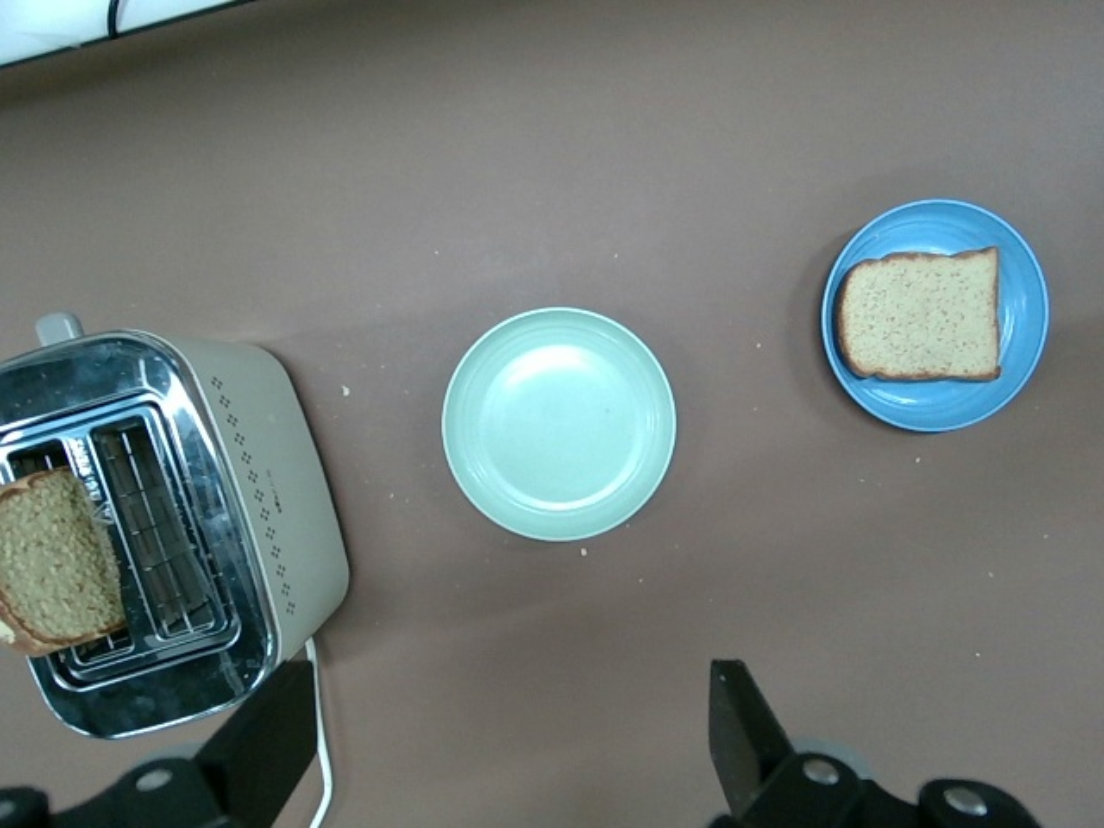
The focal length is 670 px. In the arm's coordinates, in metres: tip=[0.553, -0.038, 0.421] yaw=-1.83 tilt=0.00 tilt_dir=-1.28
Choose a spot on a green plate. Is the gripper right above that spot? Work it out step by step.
Green plate: pixel (558, 421)
Going straight down, the gripper lands at: (545, 450)
Error right in the picture ~ 0.012 m
Error up in the picture ~ 0.026 m
Picture right, in the arm's axes = (cos(yaw), sin(yaw)) = (cos(-1.83), sin(-1.83)) = (-0.256, -0.967)
Picture up, in the arm's axes = (-sin(yaw), cos(yaw)) = (0.967, -0.256)
Move = error right * picture right + error up * picture up = 0.012 * (-0.256, -0.967) + 0.026 * (0.967, -0.256) = (0.022, -0.018) m
Target = tip + move = (0.553, -0.038) + (0.022, -0.018) = (0.575, -0.056) m
Length of the move = sqrt(0.022**2 + (-0.018)**2) = 0.028 m
Lined up (within 0.02 m)? 0.028 >= 0.02, so no
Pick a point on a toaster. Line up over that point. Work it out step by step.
Toaster: pixel (185, 440)
Going straight down, the gripper lands at: (545, 450)
Error right in the picture ~ -0.217 m
Error up in the picture ~ 0.034 m
Picture right, in the arm's axes = (cos(yaw), sin(yaw)) = (cos(-1.83), sin(-1.83)) = (-0.256, -0.967)
Picture up, in the arm's axes = (-sin(yaw), cos(yaw)) = (0.967, -0.256)
Move = error right * picture right + error up * picture up = -0.217 * (-0.256, -0.967) + 0.034 * (0.967, -0.256) = (0.088, 0.201) m
Target = tip + move = (0.553, -0.038) + (0.088, 0.201) = (0.641, 0.163) m
Length of the move = sqrt(0.088**2 + 0.201**2) = 0.219 m
Lined up before moving (within 0.02 m)? 0.219 >= 0.02, so no
